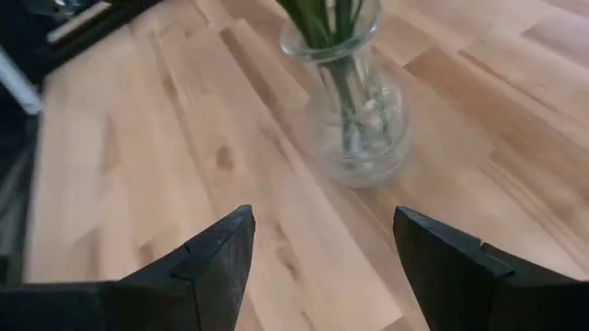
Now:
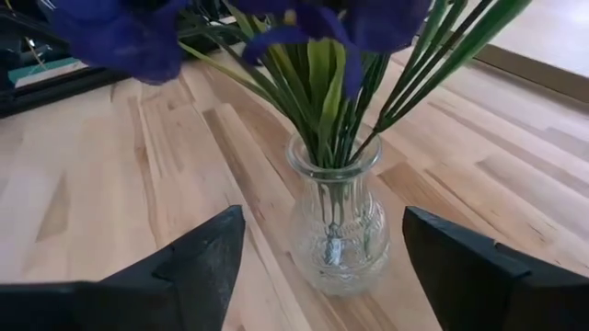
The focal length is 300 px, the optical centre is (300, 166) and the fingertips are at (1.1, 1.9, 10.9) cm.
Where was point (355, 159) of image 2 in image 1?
[353, 31]
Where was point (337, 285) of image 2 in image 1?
[361, 176]
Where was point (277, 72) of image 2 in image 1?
out of view
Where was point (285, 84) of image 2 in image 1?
out of view
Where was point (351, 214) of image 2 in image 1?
[360, 96]
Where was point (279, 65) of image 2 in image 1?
out of view
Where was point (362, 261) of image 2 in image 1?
[383, 146]
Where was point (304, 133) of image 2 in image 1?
[293, 15]
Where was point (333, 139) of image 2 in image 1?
[323, 12]
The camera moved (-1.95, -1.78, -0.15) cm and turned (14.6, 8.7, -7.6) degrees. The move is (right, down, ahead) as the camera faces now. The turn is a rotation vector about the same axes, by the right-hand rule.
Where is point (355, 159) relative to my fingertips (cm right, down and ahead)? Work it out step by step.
Same point in image 1: (353, 31)
Lens distortion: small
Corrected for the turn = (353, 31) rotated by (-14.6, -8.7, 7.6) degrees = (316, 121)
Parallax in x = 316 − 355 = -39 px
Pixels from centre = 316 − 300 = 16 px
Depth = (focal length × move right − pixels from centre × move ahead) / parallax = (300 × (-1.95) − 16 × (-0.15)) / (-39) = (-585 − (-2.4)) / (-39) = -582.6 / (-39) = 14.9 cm
Right of the camera = (x − centre x) × depth / focal length = (355 − 300) × 14.9 / 300 = 2.7 cm
Down from the camera = (y − centre y) × depth / focal length = (159 − 166) × 14.9 / 300 = -0.3 cm
From the fingertips = (right, down, depth) − fingertips = (2.7, -0.3, 14.9) − (1.1, 1.9, 10.9) = (1.6, -2.2, 4.0) cm
Between the fingers? no
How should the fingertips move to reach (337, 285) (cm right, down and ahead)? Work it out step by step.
Same point in image 1: (361, 176)
Lens distortion: small
Corrected for the turn = (361, 176) rotated by (-14.6, -8.7, 7.6) degrees = (309, 259)
Parallax in x = 309 − 337 = -28 px
Pixels from centre = 309 − 300 = 9 px
Depth = (focal length × move right − pixels from centre × move ahead) / parallax = (300 × (-1.95) − 9 × (-0.15)) / (-28) = (-585 − (-1.35)) / (-28) = -583.65 / (-28) = 20.8 cm
Right of the camera = (x − centre x) × depth / focal length = (337 − 300) × 20.8 / 300 = 2.6 cm
Down from the camera = (y − centre y) × depth / focal length = (285 − 166) × 20.8 / 300 = 8.3 cm
From the fingertips = (right, down, depth) − fingertips = (2.6, 8.3, 20.8) − (1.1, 1.9, 10.9) = (1.5, 6.4, 9.9) cm
Between the fingers? no
